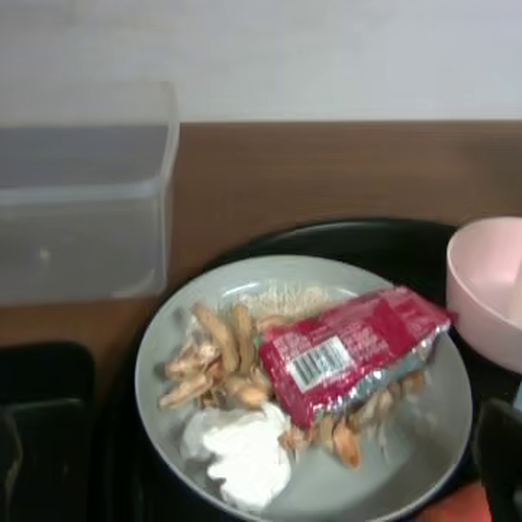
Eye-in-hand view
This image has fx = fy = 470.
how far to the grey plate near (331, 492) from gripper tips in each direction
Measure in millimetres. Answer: For the tool tip to get to the grey plate near (331, 492), move it 40 mm to the right, 126 mm down and 83 mm forward.
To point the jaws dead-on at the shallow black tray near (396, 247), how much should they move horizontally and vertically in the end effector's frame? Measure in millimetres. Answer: In gripper coordinates, pointing the fingers straight at the shallow black tray near (396, 247) calls for a shift of 118 mm to the right and 85 mm down.
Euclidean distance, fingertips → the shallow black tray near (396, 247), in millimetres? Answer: Right now, the shallow black tray near (396, 247) is 313 mm from the gripper tips.
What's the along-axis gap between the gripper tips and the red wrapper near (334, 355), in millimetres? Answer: Depth-wise, along the approach, the red wrapper near (334, 355) lies in front of the fingers by 130 mm.
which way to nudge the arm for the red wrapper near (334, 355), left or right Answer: To line up with the red wrapper near (334, 355), the gripper must shift right.
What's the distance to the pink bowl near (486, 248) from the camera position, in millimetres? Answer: The depth of the pink bowl near (486, 248) is 331 mm.
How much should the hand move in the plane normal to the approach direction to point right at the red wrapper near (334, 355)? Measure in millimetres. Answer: To center the red wrapper near (334, 355) on the tool axis, the gripper moves 45 mm to the right and 81 mm down.
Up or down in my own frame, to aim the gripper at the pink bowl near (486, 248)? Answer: To aim directly at the pink bowl near (486, 248), the end effector must shift, in its own frame, down.
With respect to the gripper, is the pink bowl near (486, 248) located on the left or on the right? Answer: To line up with the pink bowl near (486, 248), the gripper must shift right.
